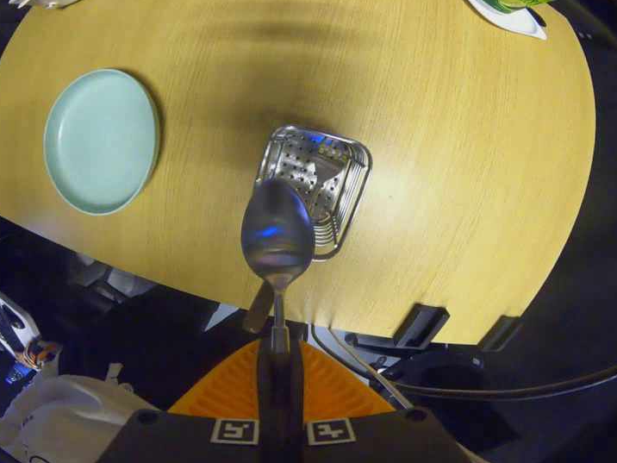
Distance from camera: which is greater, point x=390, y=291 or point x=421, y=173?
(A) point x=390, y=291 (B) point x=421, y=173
(A)
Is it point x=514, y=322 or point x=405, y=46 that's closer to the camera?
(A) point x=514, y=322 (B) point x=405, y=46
(B)
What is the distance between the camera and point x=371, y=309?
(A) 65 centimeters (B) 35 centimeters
(B)
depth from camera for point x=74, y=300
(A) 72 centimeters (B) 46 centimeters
(A)
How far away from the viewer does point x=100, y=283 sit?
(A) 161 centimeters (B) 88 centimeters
(B)
